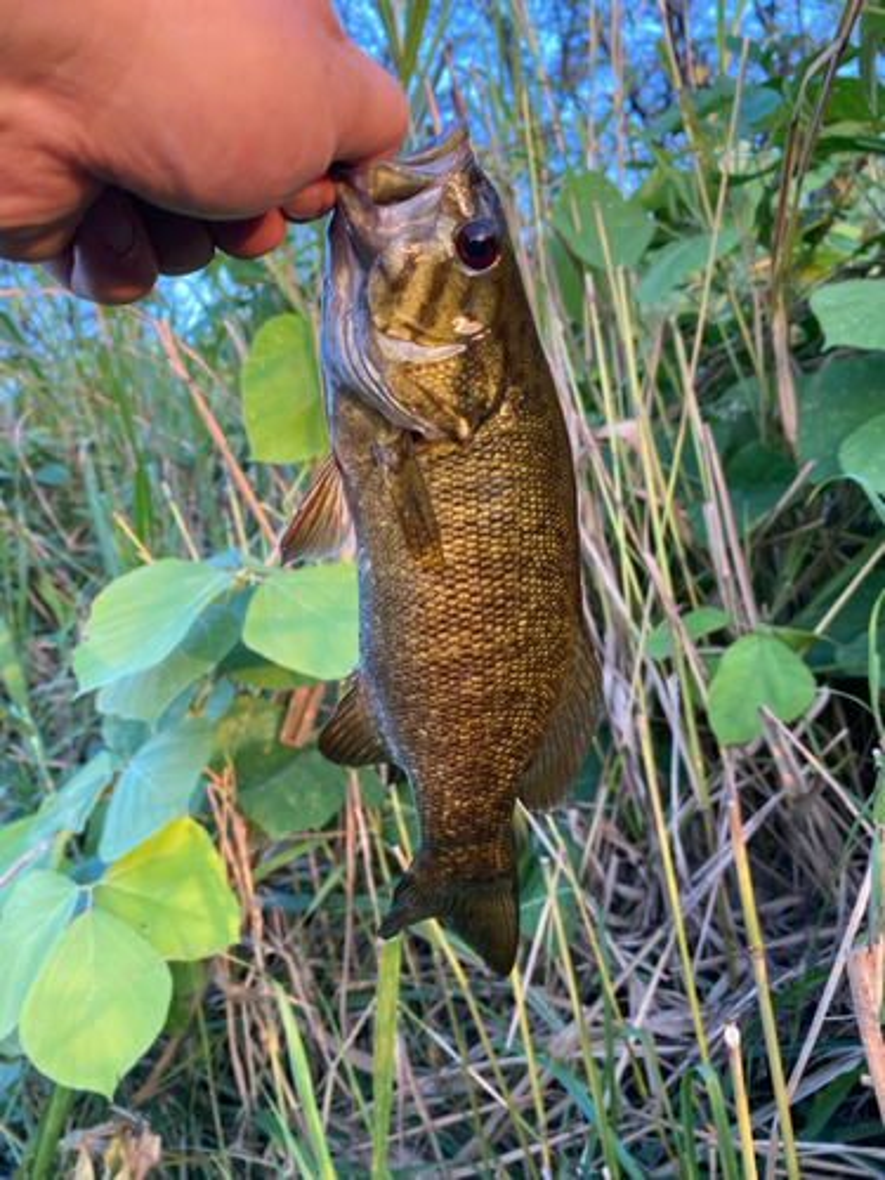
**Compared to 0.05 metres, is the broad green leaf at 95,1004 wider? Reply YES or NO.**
YES

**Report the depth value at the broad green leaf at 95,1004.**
582 millimetres

